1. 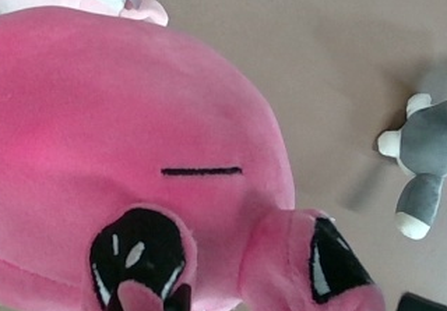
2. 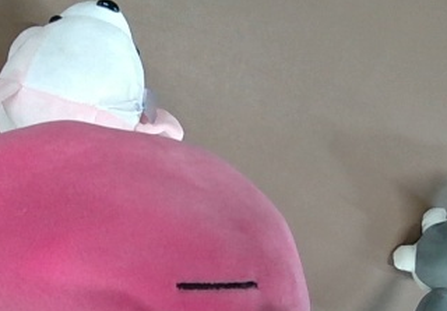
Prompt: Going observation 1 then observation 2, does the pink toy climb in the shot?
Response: No

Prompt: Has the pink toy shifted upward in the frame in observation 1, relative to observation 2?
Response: Yes

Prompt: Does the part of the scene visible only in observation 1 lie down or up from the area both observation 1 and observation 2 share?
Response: Down

